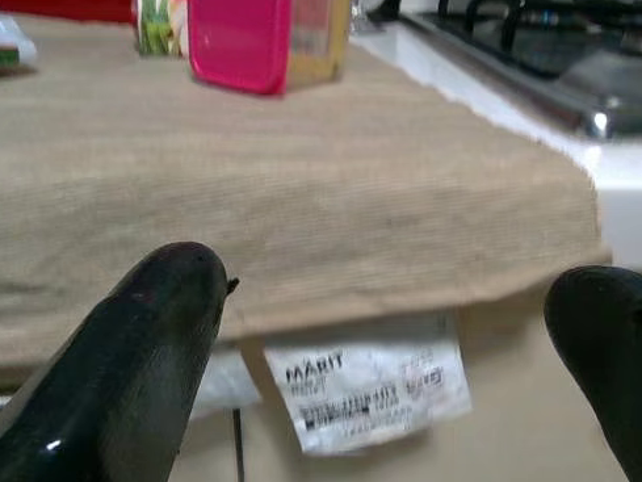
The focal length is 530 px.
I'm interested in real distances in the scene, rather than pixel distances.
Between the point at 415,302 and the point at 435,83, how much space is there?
166mm

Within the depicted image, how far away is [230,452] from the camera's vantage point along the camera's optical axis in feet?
0.90

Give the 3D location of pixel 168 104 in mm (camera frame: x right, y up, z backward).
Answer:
(-68, 61, -241)

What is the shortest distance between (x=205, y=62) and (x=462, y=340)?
188 mm

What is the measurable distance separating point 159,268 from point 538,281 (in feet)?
0.50

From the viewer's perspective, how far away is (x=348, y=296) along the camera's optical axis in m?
0.19

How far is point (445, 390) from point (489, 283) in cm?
5.5

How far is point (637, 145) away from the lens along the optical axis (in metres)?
0.22

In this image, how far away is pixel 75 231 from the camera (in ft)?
0.57

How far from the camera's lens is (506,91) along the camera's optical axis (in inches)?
11.40

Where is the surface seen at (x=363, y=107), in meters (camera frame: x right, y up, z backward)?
(0.020, 0.062, -0.245)

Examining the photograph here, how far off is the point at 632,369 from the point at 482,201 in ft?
0.37

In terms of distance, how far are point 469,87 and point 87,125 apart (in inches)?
8.10

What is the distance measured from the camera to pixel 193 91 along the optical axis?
0.26 metres

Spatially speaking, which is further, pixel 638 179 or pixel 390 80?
pixel 390 80

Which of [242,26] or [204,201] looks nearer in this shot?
[204,201]

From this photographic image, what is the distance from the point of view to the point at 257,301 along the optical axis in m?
0.19

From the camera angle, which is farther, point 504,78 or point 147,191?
point 504,78

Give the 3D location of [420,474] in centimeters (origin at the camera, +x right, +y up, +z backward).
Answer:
(5.5, -12.8, -28.9)

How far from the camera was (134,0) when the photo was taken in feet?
1.13

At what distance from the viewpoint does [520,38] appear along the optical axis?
0.39 metres
